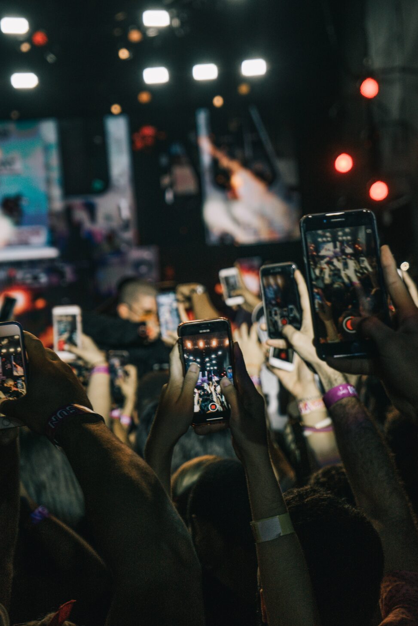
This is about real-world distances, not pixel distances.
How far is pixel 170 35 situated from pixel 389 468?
26.6 ft

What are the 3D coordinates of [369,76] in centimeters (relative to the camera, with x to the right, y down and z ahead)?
(167, -246, 519)

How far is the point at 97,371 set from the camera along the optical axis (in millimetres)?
2182

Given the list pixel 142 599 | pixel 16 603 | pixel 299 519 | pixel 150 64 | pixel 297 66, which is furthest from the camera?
pixel 297 66

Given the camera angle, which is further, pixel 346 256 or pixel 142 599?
pixel 346 256

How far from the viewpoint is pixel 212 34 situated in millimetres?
8047

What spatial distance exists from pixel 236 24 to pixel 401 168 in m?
3.96

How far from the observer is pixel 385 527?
4.63ft

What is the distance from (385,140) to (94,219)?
4.83m

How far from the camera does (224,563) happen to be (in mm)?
1526

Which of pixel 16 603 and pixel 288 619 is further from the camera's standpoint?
pixel 16 603

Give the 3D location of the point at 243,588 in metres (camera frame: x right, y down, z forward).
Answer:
(0.10, 0.82, 1.49)

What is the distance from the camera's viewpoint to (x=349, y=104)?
319 inches

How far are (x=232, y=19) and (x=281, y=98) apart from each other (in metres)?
1.45

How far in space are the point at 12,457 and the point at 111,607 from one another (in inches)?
18.3

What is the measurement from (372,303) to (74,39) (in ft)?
26.4

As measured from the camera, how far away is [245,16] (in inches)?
320

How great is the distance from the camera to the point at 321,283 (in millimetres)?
1448

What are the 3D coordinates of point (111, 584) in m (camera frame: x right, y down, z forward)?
(-0.32, 0.89, 1.63)

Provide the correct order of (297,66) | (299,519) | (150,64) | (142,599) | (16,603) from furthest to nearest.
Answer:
1. (297,66)
2. (150,64)
3. (16,603)
4. (299,519)
5. (142,599)

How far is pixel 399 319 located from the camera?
4.25ft

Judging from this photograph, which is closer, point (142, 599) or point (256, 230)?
point (142, 599)

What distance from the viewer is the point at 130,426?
294cm
